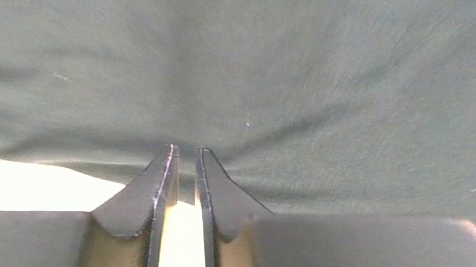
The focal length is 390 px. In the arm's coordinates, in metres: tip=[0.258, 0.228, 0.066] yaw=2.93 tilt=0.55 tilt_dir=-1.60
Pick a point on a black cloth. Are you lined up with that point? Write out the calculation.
Black cloth: at (304, 23)
Where the gripper would land: (197, 109)
Offset right in the picture ~ 0.049 m
Offset up in the picture ~ 0.044 m
Picture right, in the arm's axes = (cos(yaw), sin(yaw)) = (cos(2.93), sin(2.93)) = (-0.978, 0.210)
Picture up, in the arm's axes = (-sin(yaw), cos(yaw)) = (-0.210, -0.978)
Move = offset right * picture right + offset up * picture up = 0.049 * (-0.978, 0.210) + 0.044 * (-0.210, -0.978) = (-0.057, -0.033) m
Target = tip + move = (0.258, 0.228) + (-0.057, -0.033) = (0.201, 0.195) m
Length of the move = sqrt((-0.057)**2 + (-0.033)**2) = 0.066 m
Lined up (within 0.02 m)? 0.066 >= 0.02, so no
